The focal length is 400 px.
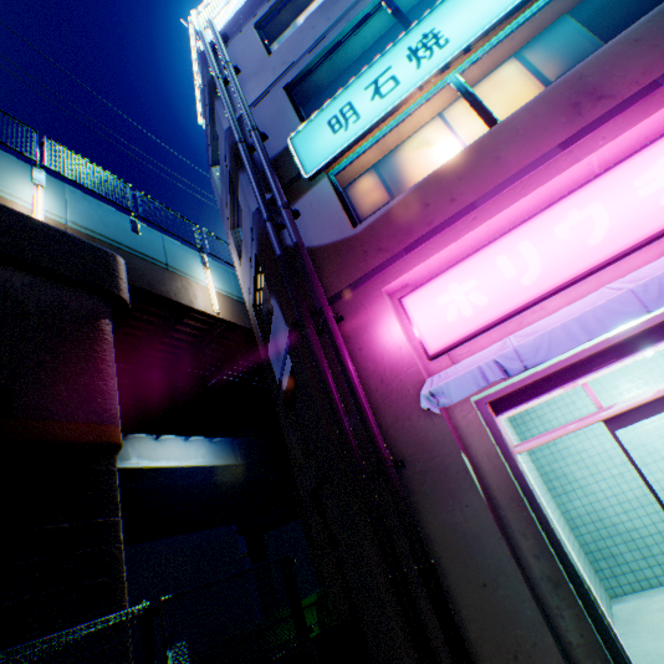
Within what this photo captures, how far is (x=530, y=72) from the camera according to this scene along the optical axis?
6.82m

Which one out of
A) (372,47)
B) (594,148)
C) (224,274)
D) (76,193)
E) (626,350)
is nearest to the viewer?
(626,350)

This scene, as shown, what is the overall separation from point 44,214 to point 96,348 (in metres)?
3.90

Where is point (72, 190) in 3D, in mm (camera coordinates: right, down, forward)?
(-6590, -3583, 9921)

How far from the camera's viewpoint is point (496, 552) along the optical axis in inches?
189

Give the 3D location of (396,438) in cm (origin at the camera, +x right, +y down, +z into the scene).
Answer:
(92, 154, 579)

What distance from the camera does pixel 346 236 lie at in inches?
283

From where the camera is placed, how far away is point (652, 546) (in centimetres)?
663

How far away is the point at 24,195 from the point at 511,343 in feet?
33.5

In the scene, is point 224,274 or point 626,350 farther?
point 224,274

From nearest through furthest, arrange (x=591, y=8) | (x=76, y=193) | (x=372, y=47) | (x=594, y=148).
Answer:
(x=594, y=148) < (x=591, y=8) < (x=372, y=47) < (x=76, y=193)

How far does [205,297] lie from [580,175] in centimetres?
1009

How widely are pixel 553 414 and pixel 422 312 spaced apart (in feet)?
12.5

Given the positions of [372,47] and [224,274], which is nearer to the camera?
[372,47]

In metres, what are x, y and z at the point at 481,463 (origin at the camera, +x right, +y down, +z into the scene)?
(2.00, 1.76, 5.39)

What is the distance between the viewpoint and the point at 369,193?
7.95 meters

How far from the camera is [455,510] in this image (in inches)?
203

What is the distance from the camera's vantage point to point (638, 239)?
494 centimetres

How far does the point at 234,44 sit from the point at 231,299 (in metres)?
7.37

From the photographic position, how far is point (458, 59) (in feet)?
22.5

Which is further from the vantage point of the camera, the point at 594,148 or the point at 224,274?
the point at 224,274

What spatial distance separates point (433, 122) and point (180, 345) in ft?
33.1

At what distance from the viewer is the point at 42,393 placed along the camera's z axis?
6.07 m
